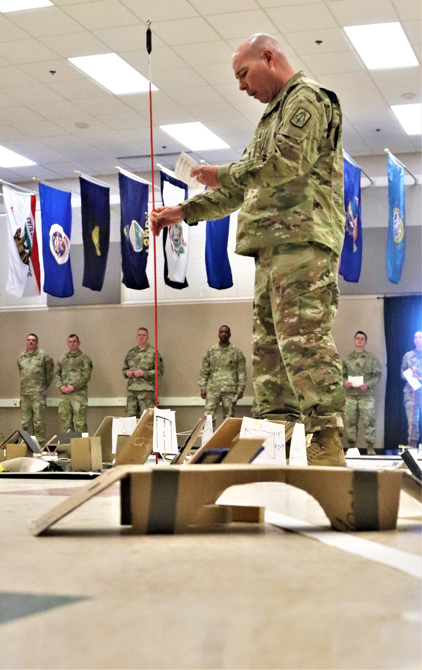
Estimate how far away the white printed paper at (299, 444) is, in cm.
244.1
